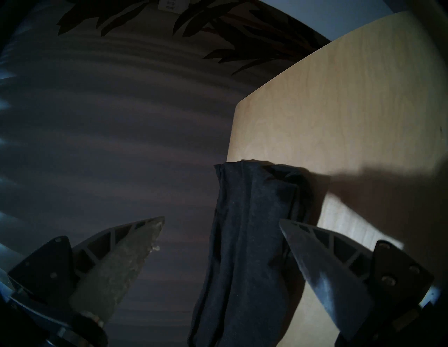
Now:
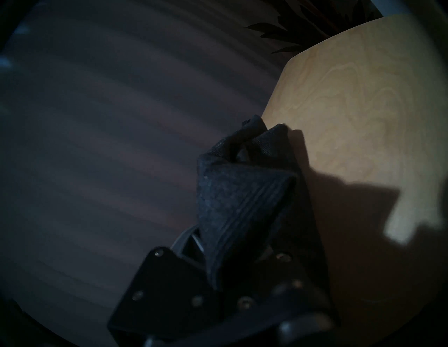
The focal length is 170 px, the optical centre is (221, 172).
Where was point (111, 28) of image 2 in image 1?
[92, 90]
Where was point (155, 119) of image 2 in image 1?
[152, 157]
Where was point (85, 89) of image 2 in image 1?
[87, 147]
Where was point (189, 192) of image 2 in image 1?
[196, 209]
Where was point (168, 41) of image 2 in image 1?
[144, 89]
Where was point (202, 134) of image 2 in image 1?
[194, 158]
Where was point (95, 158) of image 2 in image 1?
[111, 202]
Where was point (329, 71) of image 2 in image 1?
[256, 123]
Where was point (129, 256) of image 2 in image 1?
[159, 275]
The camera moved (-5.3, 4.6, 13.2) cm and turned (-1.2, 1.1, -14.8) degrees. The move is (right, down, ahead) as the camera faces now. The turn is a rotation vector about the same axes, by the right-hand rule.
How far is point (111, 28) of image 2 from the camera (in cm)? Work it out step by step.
Same point in image 1: (92, 90)
Lens distortion: too large to triangulate
Depth by eye ≈ 58.4 cm
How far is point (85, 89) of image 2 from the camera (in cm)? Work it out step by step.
Same point in image 1: (87, 147)
Lens distortion: too large to triangulate
Depth by eye ≈ 60.7 cm
